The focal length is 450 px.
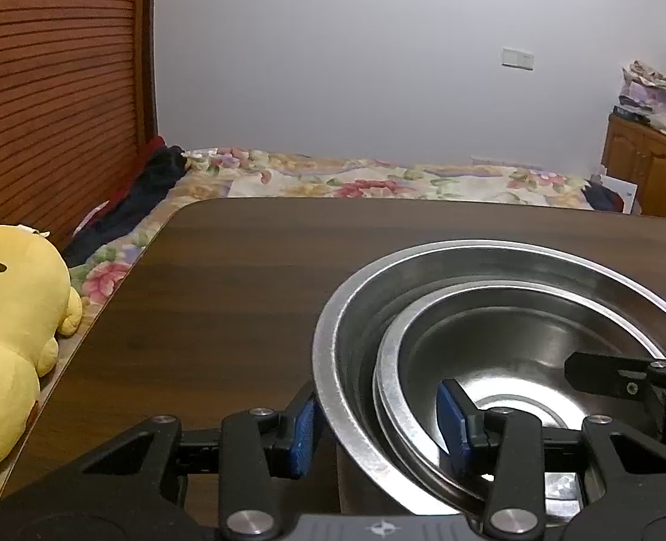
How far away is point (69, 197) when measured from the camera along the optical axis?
34.53 inches

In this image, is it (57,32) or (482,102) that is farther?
(482,102)

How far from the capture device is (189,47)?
1911mm

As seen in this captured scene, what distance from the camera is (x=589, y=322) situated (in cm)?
19.3

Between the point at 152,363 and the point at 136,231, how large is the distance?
2.358ft

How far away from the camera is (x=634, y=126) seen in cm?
172.7

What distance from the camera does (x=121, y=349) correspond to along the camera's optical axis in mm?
258

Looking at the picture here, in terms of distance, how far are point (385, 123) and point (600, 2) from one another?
4.364 feet

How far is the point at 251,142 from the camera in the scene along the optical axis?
214.3cm

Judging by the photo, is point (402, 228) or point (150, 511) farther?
point (402, 228)

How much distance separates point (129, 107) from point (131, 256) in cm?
56.8

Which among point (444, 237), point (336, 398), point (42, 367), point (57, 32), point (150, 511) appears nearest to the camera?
point (150, 511)

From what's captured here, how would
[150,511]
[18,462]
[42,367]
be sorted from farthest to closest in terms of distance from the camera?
[42,367] → [18,462] → [150,511]

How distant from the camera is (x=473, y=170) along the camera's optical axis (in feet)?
4.721

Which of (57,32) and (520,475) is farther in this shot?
(57,32)

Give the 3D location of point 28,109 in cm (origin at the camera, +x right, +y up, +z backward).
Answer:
(-59.8, 31.2, -67.8)

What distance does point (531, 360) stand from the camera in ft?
0.667

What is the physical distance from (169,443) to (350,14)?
2.130m

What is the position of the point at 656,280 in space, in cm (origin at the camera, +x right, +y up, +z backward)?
(29.5, -0.6, -33.6)

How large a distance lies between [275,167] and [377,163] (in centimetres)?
34.6

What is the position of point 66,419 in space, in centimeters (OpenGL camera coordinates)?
(-14.9, -7.8, -20.5)

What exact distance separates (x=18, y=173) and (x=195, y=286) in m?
0.645

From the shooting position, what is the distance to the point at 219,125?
210.2 cm
